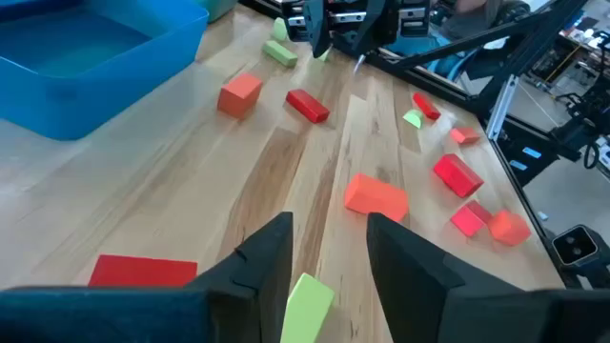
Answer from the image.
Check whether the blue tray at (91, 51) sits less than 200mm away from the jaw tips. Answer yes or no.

no

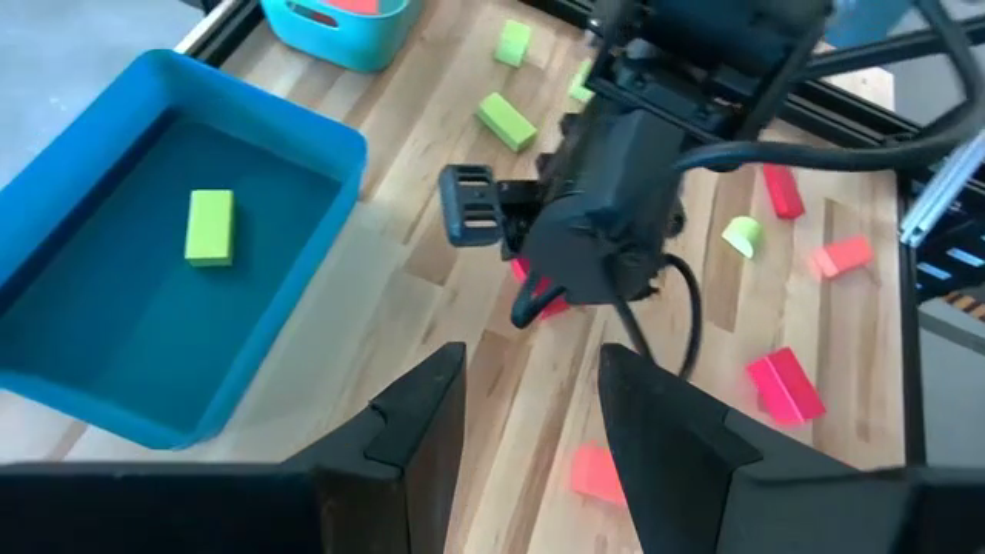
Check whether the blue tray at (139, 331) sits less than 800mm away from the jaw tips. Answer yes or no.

yes

